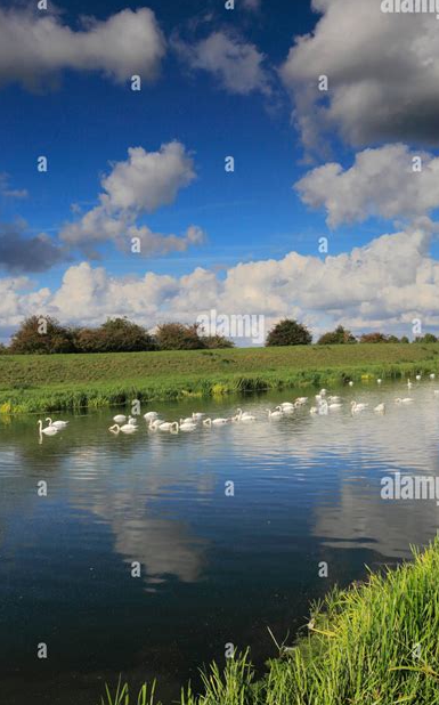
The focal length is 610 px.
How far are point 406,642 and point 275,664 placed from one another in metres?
1.42

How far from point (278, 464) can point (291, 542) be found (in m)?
7.58

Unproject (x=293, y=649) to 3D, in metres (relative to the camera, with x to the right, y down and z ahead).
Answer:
(0.84, 3.36, 6.88)

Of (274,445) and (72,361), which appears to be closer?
(274,445)

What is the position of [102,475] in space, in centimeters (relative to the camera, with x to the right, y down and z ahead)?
(-352, 368, 1834)

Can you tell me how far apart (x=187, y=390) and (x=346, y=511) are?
118 ft

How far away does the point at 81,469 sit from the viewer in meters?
19.5

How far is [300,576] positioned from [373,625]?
3.56 m

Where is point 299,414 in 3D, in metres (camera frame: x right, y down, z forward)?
(4.21, 3.29, 32.10)

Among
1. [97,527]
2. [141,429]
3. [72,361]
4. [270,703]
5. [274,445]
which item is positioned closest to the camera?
[270,703]

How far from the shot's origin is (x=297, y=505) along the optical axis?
1384 centimetres

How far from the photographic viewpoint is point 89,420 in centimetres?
3317

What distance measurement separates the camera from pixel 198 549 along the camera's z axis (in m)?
11.2

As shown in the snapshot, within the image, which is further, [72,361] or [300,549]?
[72,361]

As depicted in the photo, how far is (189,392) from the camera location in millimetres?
48468

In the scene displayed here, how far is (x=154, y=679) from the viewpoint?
21.9 feet

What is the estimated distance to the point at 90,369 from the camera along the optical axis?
6631cm

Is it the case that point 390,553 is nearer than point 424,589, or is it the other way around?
point 424,589

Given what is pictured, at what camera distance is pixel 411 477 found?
15.9 metres

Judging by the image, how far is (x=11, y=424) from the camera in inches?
1314

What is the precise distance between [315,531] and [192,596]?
3.67 meters

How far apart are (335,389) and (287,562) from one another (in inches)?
1579

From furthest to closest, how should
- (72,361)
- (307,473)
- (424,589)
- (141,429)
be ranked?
(72,361)
(141,429)
(307,473)
(424,589)
